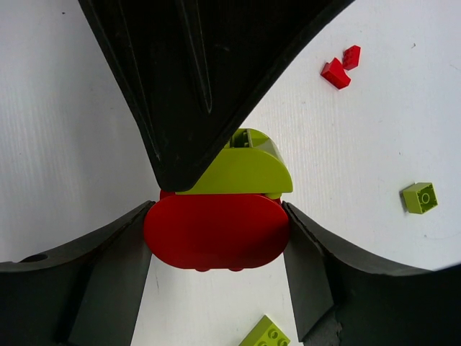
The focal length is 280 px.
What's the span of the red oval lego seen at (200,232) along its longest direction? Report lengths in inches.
Around 2.5 inches long.
